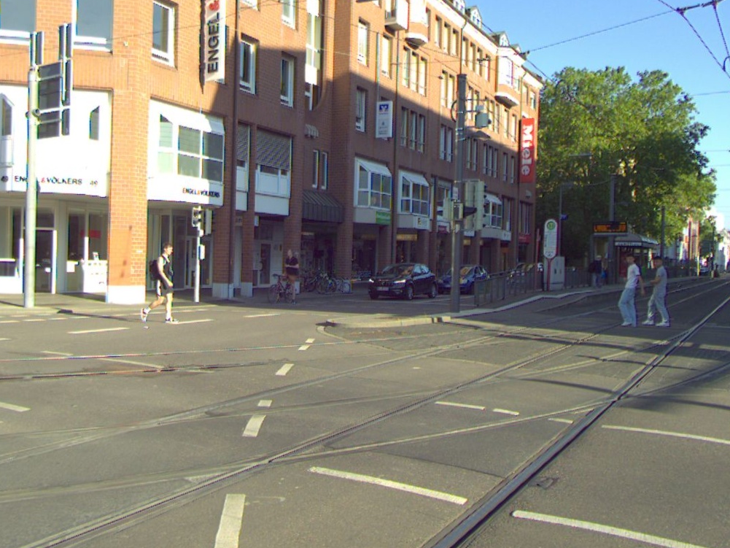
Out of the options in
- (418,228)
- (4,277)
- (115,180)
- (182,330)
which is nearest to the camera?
(182,330)

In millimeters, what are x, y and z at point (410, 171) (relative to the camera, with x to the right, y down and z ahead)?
(2503, -5656, 42067)

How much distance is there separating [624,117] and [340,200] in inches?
1839

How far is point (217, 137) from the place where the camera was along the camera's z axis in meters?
25.4

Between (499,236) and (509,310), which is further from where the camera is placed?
(499,236)

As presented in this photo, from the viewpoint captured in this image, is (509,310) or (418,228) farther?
(418,228)

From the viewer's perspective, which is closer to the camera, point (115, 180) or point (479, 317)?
point (479, 317)

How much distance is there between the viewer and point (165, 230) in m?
28.4

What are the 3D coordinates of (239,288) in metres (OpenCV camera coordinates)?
(-5.00, 0.55, 28.22)

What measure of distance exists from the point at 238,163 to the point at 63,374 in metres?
20.9

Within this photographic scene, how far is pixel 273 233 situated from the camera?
35.6 m

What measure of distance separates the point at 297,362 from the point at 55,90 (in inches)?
500

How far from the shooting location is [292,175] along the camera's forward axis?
30971 mm

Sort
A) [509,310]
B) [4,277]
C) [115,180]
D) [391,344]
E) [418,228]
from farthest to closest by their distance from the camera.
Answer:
1. [418,228]
2. [4,277]
3. [115,180]
4. [509,310]
5. [391,344]

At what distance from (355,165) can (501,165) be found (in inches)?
1020

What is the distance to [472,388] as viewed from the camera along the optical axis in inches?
326

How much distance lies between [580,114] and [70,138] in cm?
5717

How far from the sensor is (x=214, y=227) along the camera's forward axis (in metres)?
26.6

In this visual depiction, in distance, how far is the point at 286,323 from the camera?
1464cm

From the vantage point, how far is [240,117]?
91.2 feet

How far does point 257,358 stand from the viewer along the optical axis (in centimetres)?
968

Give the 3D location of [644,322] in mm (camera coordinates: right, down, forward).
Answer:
(6334, 1068, 17992)

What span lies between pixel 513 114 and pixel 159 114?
40.2m
